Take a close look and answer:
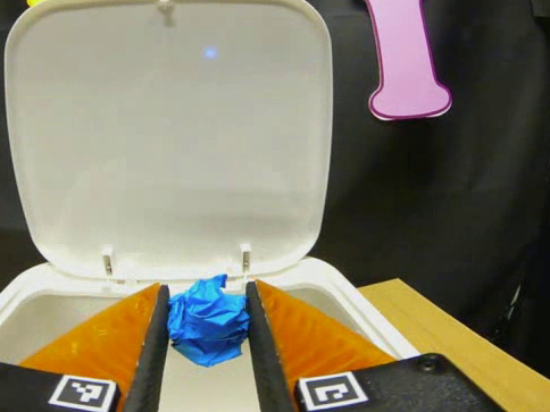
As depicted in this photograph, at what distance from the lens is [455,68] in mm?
598

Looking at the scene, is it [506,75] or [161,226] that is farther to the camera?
[506,75]

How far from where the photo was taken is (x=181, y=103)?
189 mm

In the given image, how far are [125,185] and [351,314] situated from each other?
15.1cm

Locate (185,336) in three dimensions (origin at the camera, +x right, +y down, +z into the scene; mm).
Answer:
(-30, 56, 123)

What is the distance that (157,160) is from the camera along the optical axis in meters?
0.199

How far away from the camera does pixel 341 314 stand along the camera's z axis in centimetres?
19.2

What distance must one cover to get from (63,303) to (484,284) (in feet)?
2.610

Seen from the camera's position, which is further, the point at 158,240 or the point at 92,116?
the point at 158,240

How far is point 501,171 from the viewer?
0.636 metres

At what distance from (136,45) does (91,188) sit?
0.324 feet

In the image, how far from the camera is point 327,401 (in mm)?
69

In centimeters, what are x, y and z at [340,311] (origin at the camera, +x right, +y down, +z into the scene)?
(3.8, 6.7, 19.4)

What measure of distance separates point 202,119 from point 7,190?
1.493 ft

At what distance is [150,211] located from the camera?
0.210 meters

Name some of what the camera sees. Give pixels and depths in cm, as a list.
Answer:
- crumpled paper [208, 321]: 12.5 cm

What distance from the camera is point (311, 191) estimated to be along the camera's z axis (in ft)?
0.746
